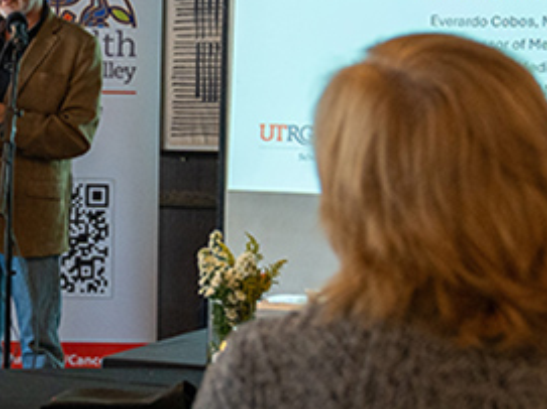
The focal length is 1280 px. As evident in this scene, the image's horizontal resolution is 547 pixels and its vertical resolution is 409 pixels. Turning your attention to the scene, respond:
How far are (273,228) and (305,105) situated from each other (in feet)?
1.72

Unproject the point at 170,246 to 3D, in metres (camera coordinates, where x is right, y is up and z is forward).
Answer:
(-0.50, -0.21, 6.21)

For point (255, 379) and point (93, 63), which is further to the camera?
point (93, 63)

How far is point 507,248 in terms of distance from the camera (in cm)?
100

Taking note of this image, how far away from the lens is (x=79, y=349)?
5813 mm

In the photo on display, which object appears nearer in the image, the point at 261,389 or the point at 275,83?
the point at 261,389

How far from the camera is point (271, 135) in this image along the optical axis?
519cm

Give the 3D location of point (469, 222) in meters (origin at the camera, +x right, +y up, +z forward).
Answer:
(0.15, -0.01, 1.00)

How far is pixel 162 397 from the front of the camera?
2.00 meters

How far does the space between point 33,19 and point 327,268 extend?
1537 mm

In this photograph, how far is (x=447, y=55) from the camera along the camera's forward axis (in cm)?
105

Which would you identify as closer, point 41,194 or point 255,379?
point 255,379

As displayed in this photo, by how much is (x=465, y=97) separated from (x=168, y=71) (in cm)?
521

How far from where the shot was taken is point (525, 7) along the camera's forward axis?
4966mm

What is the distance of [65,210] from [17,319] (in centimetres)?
47

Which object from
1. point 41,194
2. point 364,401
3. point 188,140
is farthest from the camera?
point 188,140

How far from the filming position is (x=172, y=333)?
20.6 ft

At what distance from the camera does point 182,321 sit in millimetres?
6254

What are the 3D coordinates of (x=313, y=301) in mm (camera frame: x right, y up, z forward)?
(32, -80, 1058)

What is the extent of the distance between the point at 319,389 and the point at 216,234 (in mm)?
1743

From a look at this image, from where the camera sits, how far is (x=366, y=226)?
3.36 ft

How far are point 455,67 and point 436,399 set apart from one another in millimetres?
264

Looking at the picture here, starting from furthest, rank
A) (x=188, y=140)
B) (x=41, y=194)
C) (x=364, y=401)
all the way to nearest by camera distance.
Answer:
(x=188, y=140)
(x=41, y=194)
(x=364, y=401)
